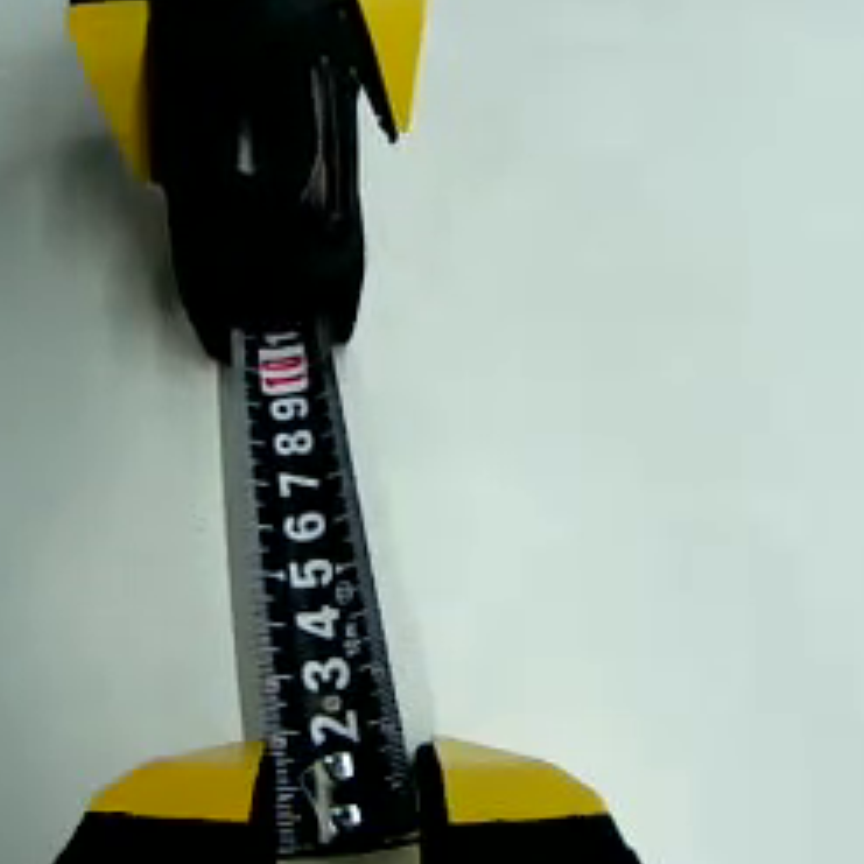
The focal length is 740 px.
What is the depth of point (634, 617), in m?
0.141
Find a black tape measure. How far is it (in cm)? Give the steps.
Location: (320, 638)
Endpoints: (244, 603), (368, 581)
Size in the image = sqrt((368 - 244)^2 + (603 - 581)^2) = 126 px
Real size: about 2.3 cm
Distance = focal length * real size / size in the image = 740 * 2.3 / 126 = 13.5 cm
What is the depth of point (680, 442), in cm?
16.7
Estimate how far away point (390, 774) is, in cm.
11.2
